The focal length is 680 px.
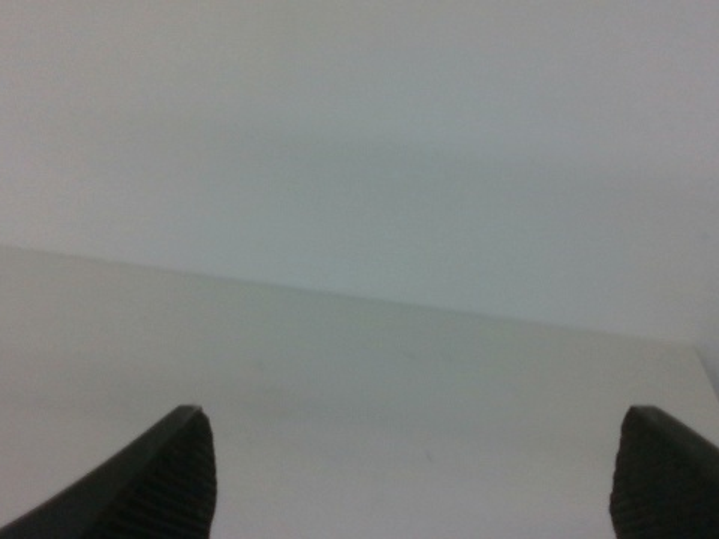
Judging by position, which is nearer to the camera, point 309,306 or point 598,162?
point 598,162

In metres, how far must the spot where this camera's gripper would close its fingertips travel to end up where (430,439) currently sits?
0.393

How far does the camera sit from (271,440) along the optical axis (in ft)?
1.596

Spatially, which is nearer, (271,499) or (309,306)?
(271,499)

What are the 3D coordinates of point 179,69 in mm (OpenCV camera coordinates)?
(-164, -182, 625)

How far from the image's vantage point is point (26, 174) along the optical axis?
2.312 feet

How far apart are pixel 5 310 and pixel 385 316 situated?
1.124 ft

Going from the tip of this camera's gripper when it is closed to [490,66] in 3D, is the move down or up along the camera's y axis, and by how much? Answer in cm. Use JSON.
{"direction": "up", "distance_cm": 20.4}

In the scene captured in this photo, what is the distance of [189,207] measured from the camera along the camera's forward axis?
68.7 centimetres

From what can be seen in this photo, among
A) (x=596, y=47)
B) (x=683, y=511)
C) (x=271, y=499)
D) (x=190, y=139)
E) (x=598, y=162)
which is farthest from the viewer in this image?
(x=190, y=139)

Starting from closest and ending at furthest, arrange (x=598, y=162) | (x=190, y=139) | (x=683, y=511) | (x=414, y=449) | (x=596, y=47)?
(x=683, y=511), (x=414, y=449), (x=596, y=47), (x=598, y=162), (x=190, y=139)

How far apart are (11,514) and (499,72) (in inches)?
18.91

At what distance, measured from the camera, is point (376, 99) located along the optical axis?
1.977 feet

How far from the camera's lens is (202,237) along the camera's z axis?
27.57 inches

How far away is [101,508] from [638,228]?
0.602m

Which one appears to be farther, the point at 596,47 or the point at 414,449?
the point at 596,47

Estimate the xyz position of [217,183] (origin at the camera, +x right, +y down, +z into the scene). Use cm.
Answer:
(-13.8, -8.4, 66.9)

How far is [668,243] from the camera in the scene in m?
0.610

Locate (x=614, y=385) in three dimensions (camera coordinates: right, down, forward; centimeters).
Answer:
(21.8, 9.9, 57.4)

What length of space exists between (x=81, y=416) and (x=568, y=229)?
436 mm

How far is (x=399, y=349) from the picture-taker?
605 millimetres

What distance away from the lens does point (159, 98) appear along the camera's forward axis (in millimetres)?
640

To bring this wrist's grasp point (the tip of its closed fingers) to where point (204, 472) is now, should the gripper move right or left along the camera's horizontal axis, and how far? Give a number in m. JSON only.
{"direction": "left", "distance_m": 0.036}

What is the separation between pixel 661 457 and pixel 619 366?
21.25 inches

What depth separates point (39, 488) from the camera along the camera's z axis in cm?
43.4

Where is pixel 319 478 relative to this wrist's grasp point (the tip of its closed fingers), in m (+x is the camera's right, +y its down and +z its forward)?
(-0.037, 0.108, 0.336)

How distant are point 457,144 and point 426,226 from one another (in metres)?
0.086
